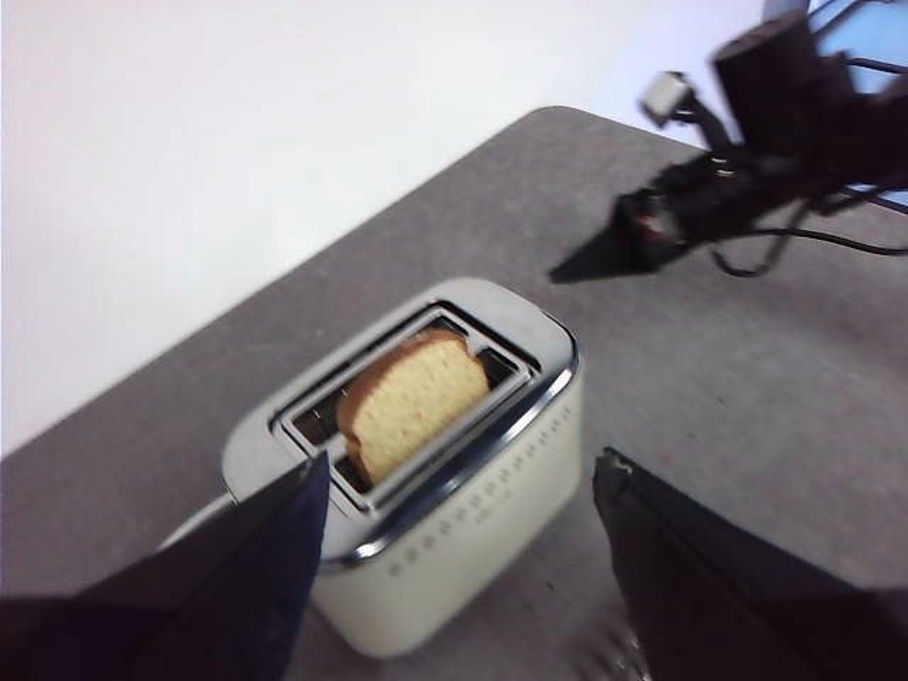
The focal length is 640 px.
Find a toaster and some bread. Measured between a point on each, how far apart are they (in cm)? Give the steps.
Toaster: pixel (414, 545), depth ≈ 39.8 cm
Bread: pixel (427, 382), depth ≈ 41.5 cm
Gap in the image plane ≈ 10.0 cm
Depth gap = 41.5 - 39.8 = 1.7 cm
Total distance = √(gap in the image plane² + depth gap²) = √(10.0² + 1.7²) = 10.1 cm
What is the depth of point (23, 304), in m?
0.653
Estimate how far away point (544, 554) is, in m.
0.545
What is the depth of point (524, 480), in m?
0.458
